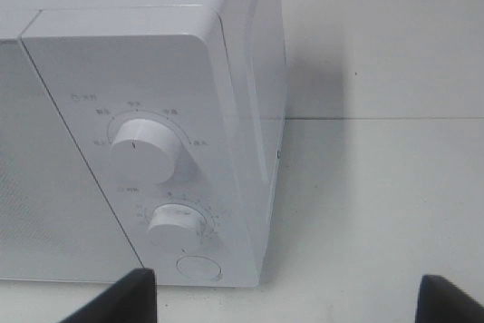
The gripper-frame vertical offset from the gripper line to the round button at [146, 148] comes out to 4mm up.
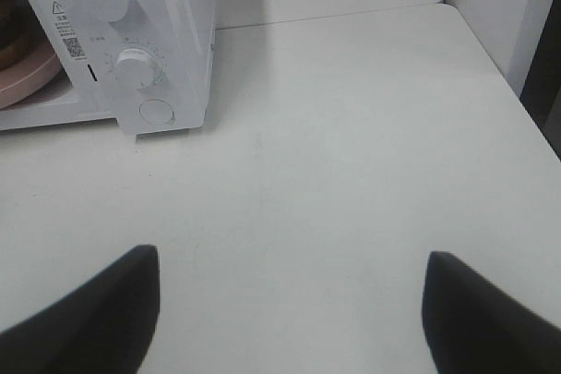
The gripper-frame vertical offset from the gripper line to the microwave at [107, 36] comes out to 26mm up.
